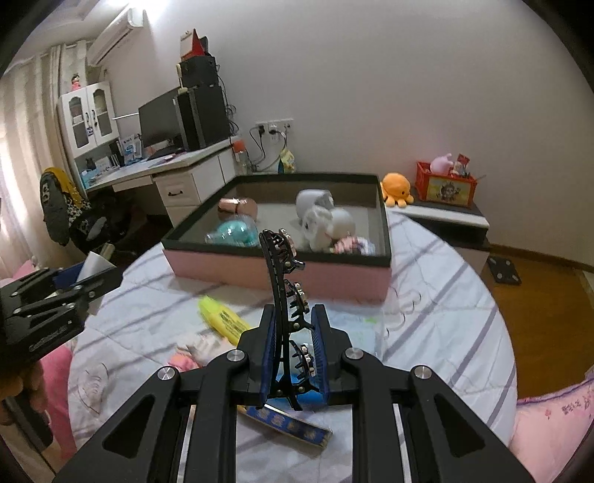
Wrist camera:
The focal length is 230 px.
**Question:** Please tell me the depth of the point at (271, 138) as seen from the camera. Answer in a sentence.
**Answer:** Looking through the camera, the point at (271, 138) is about 127.9 centimeters away.

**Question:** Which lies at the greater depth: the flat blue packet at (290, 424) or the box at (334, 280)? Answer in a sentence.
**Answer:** As for the flat blue packet at (290, 424) and the box at (334, 280), the farther away is the box.

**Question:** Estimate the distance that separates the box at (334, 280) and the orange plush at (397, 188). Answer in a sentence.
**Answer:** The distance separating the box at (334, 280) and the orange plush at (397, 188) is roughly 93.8 centimeters.

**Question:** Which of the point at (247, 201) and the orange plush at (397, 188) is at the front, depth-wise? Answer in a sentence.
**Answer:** Depth-wise, of the point at (247, 201) and the orange plush at (397, 188), the nearer is the point at (247, 201).

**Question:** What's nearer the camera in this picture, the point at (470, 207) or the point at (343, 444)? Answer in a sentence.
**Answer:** Between the point at (470, 207) and the point at (343, 444), the one that comes first in depth is the point at (343, 444).

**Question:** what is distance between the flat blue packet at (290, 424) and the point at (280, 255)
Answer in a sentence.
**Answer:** Going straight from the flat blue packet at (290, 424) to the point at (280, 255) covers 11.8 centimeters.

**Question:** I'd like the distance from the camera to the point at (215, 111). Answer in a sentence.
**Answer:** The point at (215, 111) sits 110.5 centimeters from the camera.

